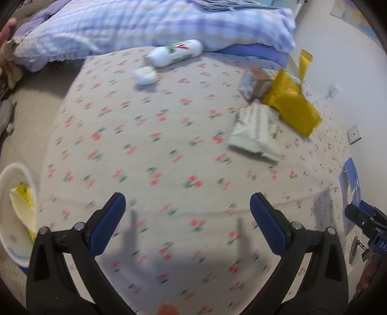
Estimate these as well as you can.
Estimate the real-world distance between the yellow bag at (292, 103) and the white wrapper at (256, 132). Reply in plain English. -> In the real scene, the yellow bag at (292, 103) and the white wrapper at (256, 132) are separated by 9.3 cm, point to point.
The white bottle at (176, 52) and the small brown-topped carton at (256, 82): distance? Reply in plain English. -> The distance from the white bottle at (176, 52) to the small brown-topped carton at (256, 82) is 13.8 cm.
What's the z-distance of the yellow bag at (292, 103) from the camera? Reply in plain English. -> From the viewpoint of this photo, the yellow bag at (292, 103) is 18.1 cm away.
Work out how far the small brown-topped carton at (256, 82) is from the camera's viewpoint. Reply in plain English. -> The camera's distance to the small brown-topped carton at (256, 82) comes out to 18.4 cm.
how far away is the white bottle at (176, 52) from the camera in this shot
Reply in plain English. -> From the viewpoint of this photo, the white bottle at (176, 52) is 20.8 cm away.
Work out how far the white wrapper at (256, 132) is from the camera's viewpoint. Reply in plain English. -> From the lens, the white wrapper at (256, 132) is about 17.5 cm away.
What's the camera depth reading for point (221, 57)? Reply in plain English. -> Looking through the camera, point (221, 57) is about 26.9 cm away.
